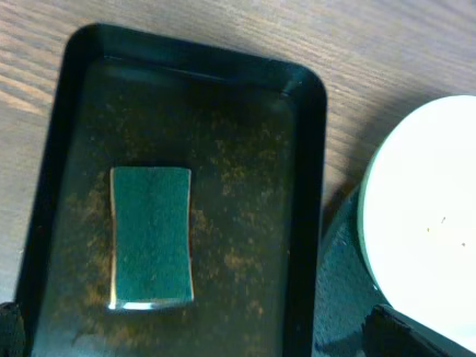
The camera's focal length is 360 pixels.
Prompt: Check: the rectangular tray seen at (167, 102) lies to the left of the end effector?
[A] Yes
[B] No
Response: A

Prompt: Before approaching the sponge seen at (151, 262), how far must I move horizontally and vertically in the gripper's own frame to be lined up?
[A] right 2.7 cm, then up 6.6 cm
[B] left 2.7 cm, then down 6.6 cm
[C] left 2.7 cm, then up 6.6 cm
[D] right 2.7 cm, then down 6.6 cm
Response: B

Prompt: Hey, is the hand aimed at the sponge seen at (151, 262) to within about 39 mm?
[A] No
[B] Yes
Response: A

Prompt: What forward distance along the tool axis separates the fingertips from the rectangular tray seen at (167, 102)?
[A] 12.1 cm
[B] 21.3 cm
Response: B

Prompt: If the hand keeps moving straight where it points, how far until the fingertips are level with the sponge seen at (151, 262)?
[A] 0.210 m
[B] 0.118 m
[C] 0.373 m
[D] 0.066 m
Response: B

